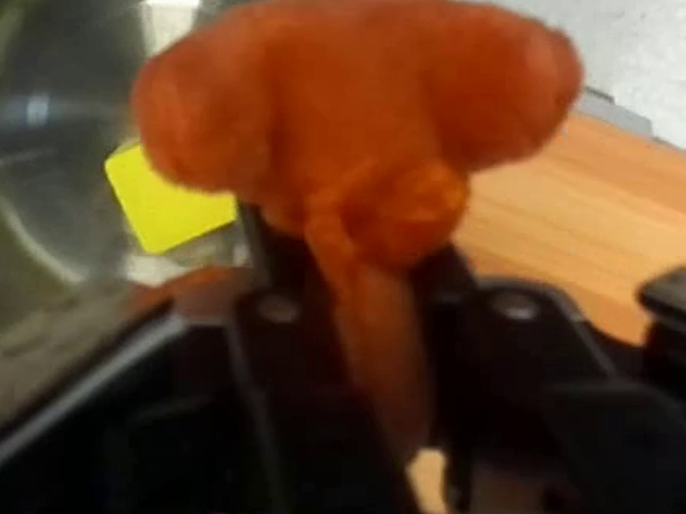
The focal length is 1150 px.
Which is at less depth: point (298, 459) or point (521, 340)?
Point (298, 459).
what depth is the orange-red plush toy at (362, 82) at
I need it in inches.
5.8 inches.
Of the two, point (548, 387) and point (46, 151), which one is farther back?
Point (46, 151).
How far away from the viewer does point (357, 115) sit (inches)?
5.7 inches.
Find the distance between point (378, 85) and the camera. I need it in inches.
5.8 inches.
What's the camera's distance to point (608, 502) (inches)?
3.8 inches.
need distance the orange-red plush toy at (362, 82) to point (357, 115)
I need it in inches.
0.2 inches.
